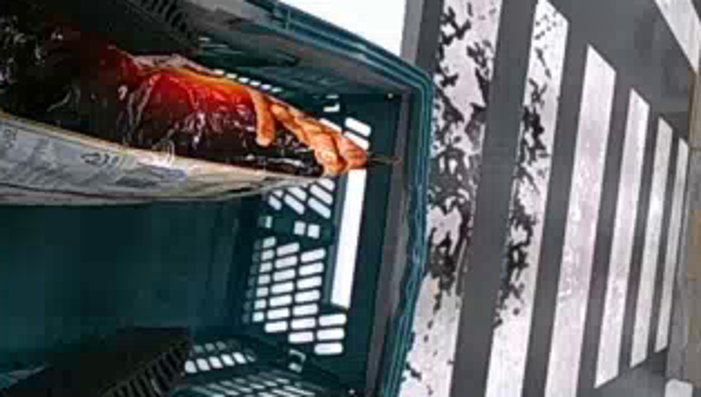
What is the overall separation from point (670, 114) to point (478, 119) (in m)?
3.536

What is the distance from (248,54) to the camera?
24.7 centimetres

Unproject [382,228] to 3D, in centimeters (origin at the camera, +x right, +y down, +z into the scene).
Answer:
(1.9, 1.8, 28.6)

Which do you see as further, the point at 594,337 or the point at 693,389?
the point at 693,389

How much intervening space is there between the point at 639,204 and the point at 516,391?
228.3 cm

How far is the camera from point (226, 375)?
301 millimetres

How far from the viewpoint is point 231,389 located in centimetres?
28.1

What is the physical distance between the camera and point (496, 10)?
203.7 centimetres

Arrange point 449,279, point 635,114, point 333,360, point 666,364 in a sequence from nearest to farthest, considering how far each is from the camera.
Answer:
point 333,360 < point 449,279 < point 635,114 < point 666,364

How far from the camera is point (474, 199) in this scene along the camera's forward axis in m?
2.050

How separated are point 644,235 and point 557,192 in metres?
2.011

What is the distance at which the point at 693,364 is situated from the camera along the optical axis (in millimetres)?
5224

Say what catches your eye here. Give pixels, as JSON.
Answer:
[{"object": "bag", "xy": [181, 108]}]

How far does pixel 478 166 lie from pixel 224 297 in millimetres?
1805

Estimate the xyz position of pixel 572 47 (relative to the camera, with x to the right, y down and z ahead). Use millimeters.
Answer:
(1255, -853, 2646)

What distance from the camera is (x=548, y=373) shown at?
9.227ft

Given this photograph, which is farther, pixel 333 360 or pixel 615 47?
pixel 615 47

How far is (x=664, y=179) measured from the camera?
173.77 inches
